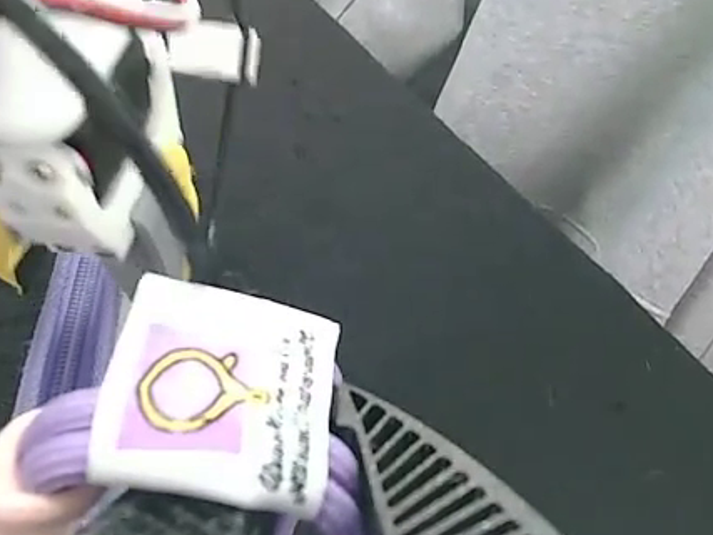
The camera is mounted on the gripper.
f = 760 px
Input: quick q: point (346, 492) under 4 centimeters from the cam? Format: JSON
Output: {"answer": false}
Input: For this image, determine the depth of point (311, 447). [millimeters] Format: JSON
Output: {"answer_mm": 102}
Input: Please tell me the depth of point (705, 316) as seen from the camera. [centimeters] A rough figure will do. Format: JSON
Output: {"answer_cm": 74}
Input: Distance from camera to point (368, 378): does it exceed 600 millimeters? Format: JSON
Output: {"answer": false}
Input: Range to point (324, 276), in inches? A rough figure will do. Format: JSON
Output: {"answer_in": 16}
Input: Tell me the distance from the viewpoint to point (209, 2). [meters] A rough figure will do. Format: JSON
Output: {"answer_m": 0.55}
